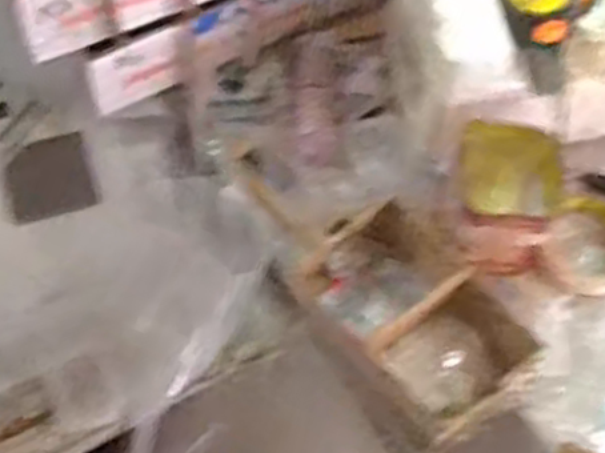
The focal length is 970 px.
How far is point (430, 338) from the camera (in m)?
0.738
